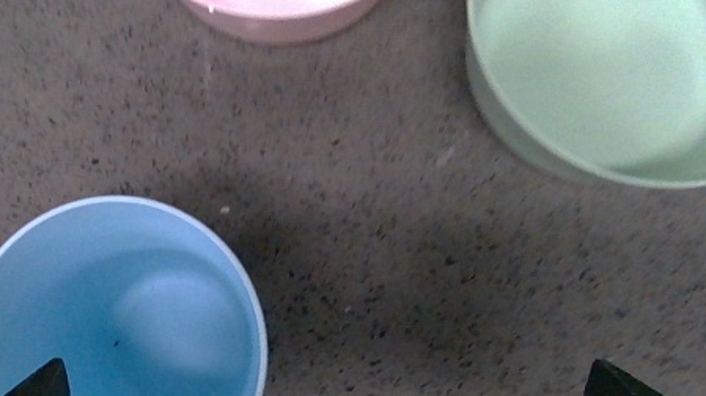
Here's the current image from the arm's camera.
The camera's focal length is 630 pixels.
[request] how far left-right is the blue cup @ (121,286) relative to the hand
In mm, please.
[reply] left 59 mm
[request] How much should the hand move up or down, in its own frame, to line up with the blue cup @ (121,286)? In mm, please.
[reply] down 59 mm
